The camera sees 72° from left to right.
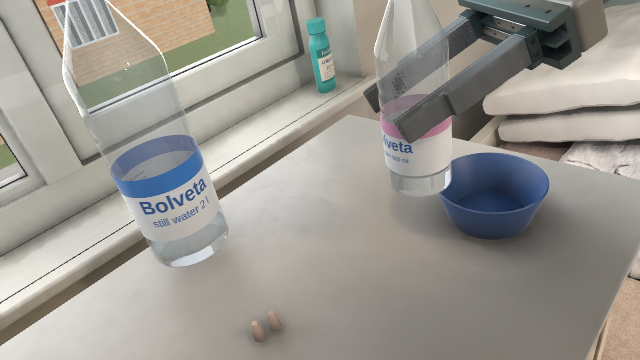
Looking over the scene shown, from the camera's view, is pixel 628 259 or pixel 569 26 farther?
pixel 628 259

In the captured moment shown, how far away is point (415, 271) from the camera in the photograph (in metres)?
0.47

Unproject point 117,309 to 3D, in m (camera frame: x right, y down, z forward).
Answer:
(-0.232, 0.148, 0.506)

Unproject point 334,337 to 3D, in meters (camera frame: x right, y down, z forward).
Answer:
(0.014, 0.150, 0.421)

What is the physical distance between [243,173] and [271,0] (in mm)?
407

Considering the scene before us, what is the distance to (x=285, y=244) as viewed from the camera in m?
0.55

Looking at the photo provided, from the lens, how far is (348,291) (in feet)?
1.53

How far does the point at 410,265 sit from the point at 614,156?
93.3cm

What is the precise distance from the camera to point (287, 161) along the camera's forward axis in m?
0.72

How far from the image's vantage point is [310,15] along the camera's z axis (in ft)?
3.51

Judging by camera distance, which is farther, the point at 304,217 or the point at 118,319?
the point at 304,217

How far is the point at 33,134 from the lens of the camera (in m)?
0.71

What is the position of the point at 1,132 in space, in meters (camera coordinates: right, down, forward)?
(-0.497, -0.074, 0.689)

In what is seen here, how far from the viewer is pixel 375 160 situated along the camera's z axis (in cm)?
67.1

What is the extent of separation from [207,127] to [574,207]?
704mm

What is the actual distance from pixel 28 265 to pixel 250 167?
39.6 cm

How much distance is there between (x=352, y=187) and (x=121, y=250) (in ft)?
1.28

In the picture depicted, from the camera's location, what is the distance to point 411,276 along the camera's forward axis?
1.532 ft

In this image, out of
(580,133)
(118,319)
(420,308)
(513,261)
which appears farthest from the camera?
(580,133)

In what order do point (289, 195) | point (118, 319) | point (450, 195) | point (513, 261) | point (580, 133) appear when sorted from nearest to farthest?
point (513, 261) → point (118, 319) → point (450, 195) → point (289, 195) → point (580, 133)

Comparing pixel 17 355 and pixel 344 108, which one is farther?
pixel 344 108

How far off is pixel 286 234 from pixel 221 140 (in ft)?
1.45

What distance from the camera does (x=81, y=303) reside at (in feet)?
1.72
